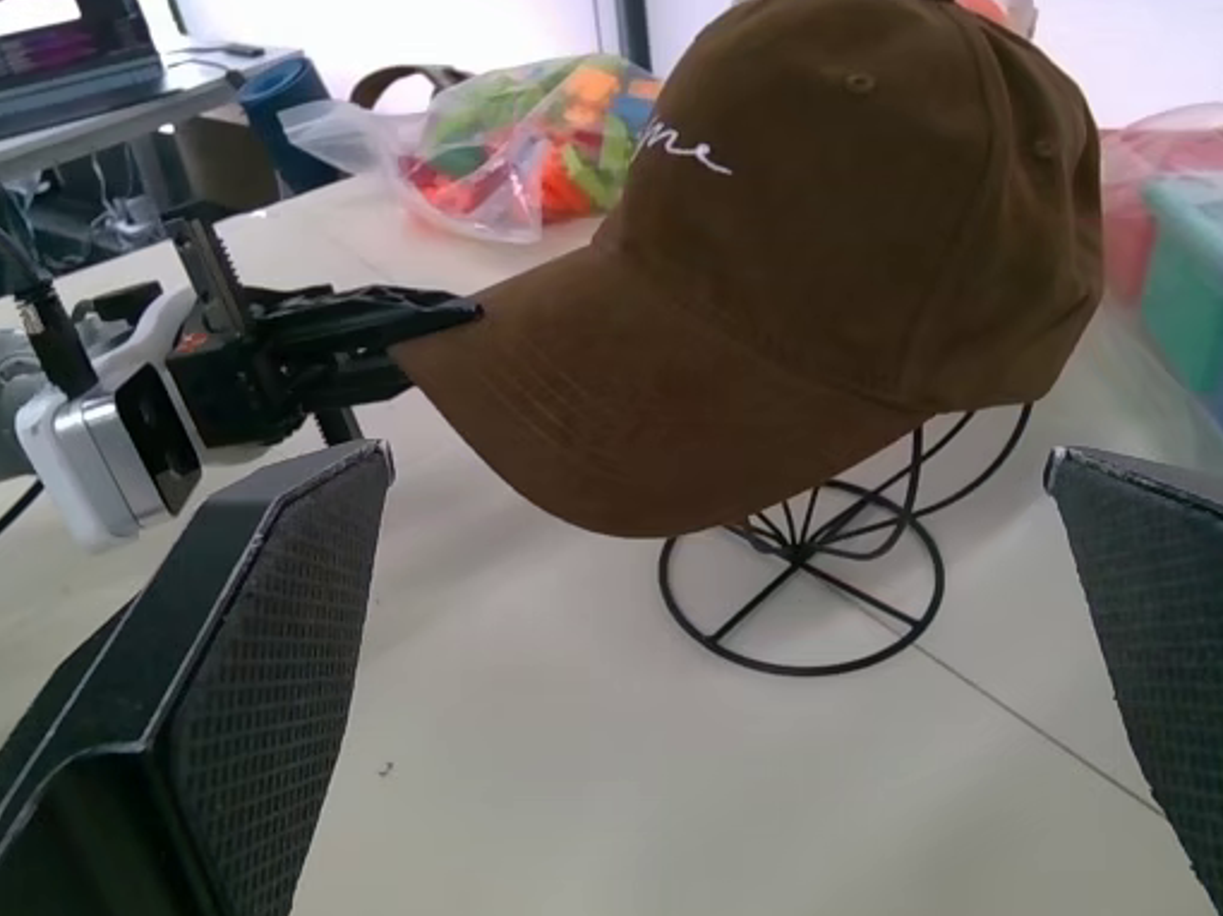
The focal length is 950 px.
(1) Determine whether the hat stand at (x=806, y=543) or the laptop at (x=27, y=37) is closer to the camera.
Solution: The hat stand
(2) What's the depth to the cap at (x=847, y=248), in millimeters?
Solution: 283 mm
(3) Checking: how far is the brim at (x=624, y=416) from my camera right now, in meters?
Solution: 0.287 m
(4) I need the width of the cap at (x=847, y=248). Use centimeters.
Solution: 13.2 cm
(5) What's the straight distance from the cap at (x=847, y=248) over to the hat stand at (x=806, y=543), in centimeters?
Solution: 17.6 cm
